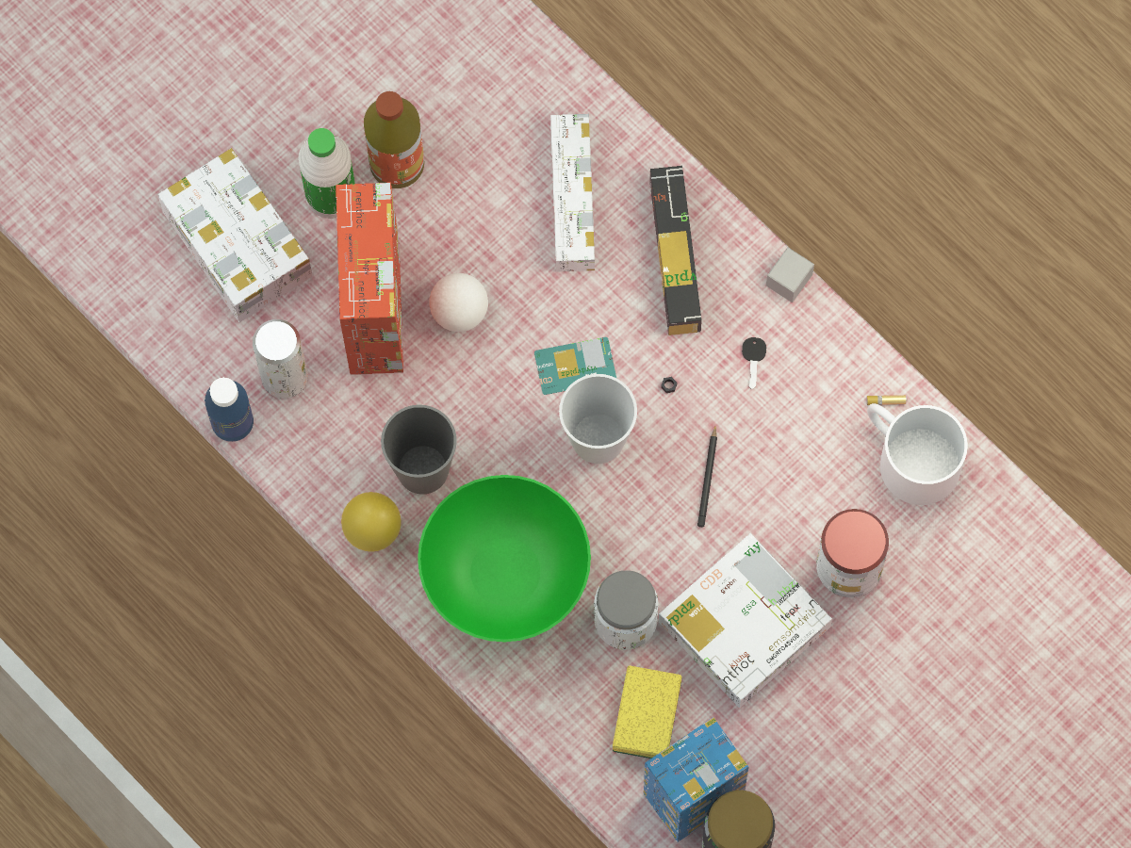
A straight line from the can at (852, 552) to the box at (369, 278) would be 0.61 m long.
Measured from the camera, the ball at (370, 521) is 4.59 m away.
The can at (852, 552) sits 4.53 m from the camera.
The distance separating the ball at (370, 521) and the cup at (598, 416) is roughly 0.29 m.
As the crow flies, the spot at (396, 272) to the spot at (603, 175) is 0.31 m.
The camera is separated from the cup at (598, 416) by 4.69 m.
